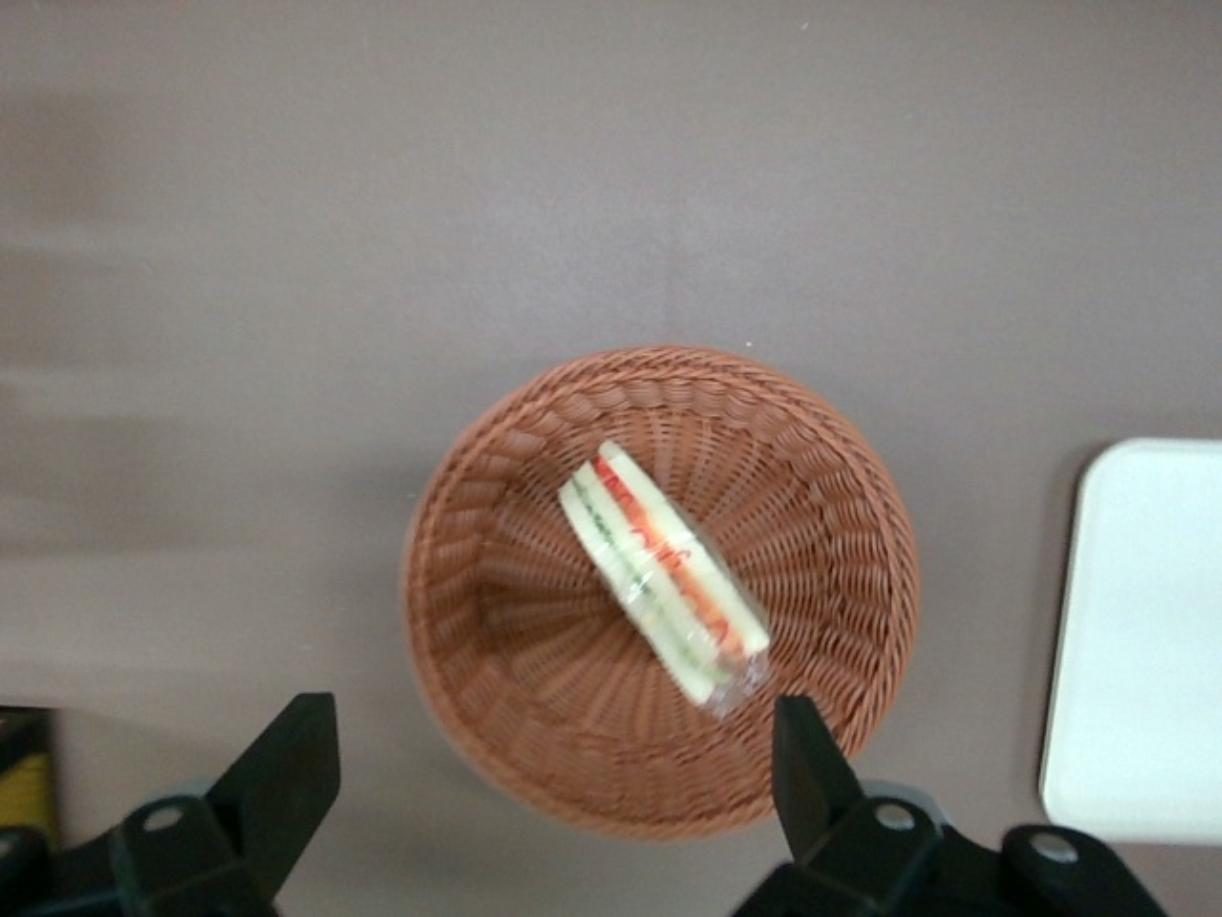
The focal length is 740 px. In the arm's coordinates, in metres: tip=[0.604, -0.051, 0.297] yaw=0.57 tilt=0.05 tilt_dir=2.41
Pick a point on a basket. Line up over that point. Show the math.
Basket: pixel (497, 554)
Spot straight below the gripper: (597, 509)
Gap right in the image ≈ -0.064 m
Gap up in the image ≈ -0.037 m
Image right, in the arm's axes = (cos(yaw), sin(yaw)) = (cos(0.57), sin(0.57)) = (0.842, 0.540)
Image up, in the arm's axes = (-sin(yaw), cos(yaw)) = (-0.540, 0.842)
Move = gap right * image right + gap up * image up = -0.064 * (0.842, 0.540) + (-0.037) * (-0.540, 0.842) = (-0.034, -0.066) m
New position = tip + move = (0.604, -0.051) + (-0.034, -0.066) = (0.570, -0.117) m
Length of the move = sqrt((-0.034)^2 + (-0.066)^2) = 0.074 m
Lined up to begin with (within 0.02 m)? 0.074 >= 0.02, so no
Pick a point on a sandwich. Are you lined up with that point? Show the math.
Sandwich: pixel (663, 574)
Spot straight below the gripper: (597, 509)
Gap right in the image ≈ 0.034 m
Gap up in the image ≈ -0.027 m
Image right, in the arm's axes = (cos(yaw), sin(yaw)) = (cos(0.57), sin(0.57)) = (0.842, 0.540)
Image up, in the arm's axes = (-sin(yaw), cos(yaw)) = (-0.540, 0.842)
Move = gap right * image right + gap up * image up = 0.034 * (0.842, 0.540) + (-0.027) * (-0.540, 0.842) = (0.043, -0.004) m
New position = tip + move = (0.604, -0.051) + (0.043, -0.004) = (0.647, -0.055) m
Length of the move = sqrt(0.043^2 + (-0.004)^2) = 0.043 m
Lined up (within 0.02 m)? 0.043 >= 0.02, so no
